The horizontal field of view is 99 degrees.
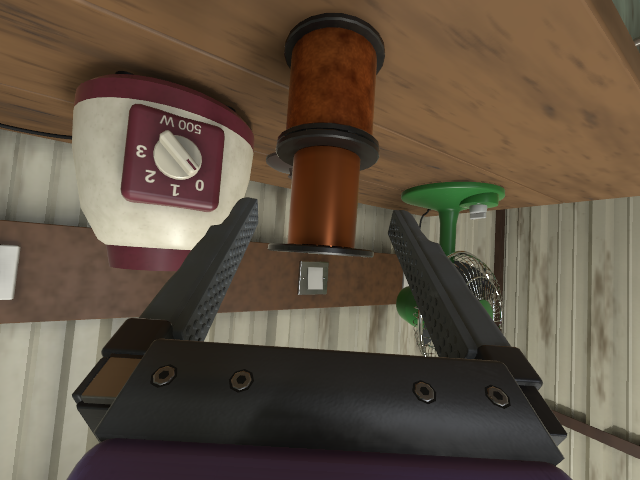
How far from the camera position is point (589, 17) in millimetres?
172

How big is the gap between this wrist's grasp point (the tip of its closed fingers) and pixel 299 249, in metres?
0.026

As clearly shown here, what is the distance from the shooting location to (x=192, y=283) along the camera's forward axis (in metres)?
0.092

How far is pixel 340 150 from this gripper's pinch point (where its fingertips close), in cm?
5.3

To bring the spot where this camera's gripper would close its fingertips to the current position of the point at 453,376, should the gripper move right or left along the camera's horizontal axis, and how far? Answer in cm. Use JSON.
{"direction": "right", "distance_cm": 2.6}

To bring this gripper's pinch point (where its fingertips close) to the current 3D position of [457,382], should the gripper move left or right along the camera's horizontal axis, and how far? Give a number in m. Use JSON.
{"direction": "right", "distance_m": 0.026}

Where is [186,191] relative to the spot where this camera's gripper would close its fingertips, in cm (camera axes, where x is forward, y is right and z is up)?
(8.3, -12.5, 3.0)

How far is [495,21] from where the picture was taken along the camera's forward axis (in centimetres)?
17.9

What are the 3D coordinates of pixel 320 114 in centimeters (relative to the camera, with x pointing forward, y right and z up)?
(18.2, 0.0, 8.4)

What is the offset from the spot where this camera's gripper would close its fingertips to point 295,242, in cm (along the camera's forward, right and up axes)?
(2.4, -2.0, -1.6)

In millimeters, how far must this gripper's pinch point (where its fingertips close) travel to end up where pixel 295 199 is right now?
38

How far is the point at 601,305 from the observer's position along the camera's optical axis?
0.960 meters

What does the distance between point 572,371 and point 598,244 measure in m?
0.483

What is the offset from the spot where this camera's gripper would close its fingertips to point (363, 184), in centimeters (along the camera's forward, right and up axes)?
(42.8, 9.2, 10.7)

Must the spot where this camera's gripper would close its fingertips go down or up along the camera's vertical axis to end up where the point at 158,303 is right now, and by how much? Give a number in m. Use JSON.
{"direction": "down", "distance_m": 0.034}

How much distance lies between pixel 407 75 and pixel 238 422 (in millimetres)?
273

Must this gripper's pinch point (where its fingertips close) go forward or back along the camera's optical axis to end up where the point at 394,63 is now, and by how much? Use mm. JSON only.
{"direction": "forward", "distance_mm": 56}

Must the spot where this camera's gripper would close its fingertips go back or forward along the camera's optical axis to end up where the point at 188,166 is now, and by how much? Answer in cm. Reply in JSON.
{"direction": "forward", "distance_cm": 6.2}

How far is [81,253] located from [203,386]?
22.44 inches

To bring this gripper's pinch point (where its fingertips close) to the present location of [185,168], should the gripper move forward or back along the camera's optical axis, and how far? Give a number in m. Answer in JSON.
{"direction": "forward", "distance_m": 0.064}
